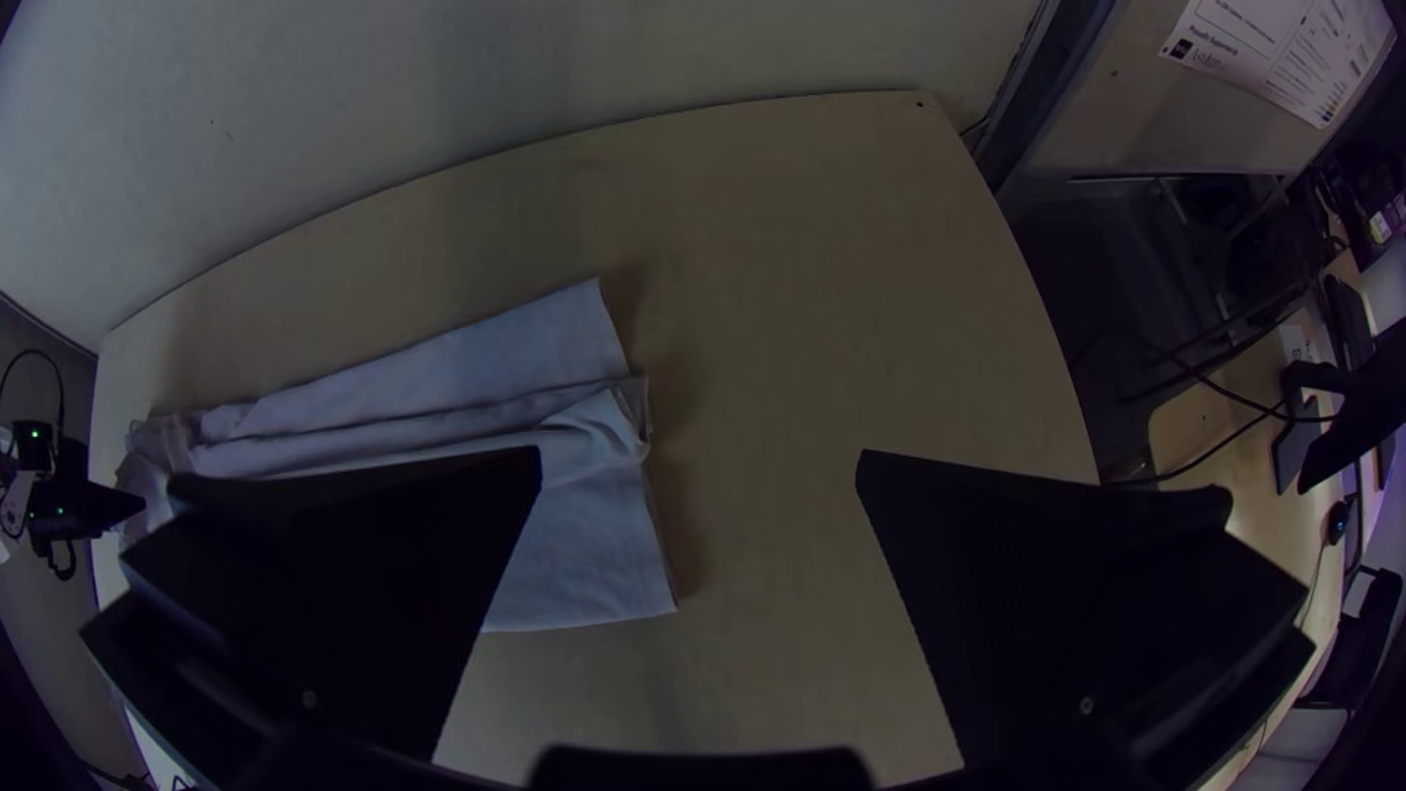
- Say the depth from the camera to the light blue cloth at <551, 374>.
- 0.307 meters
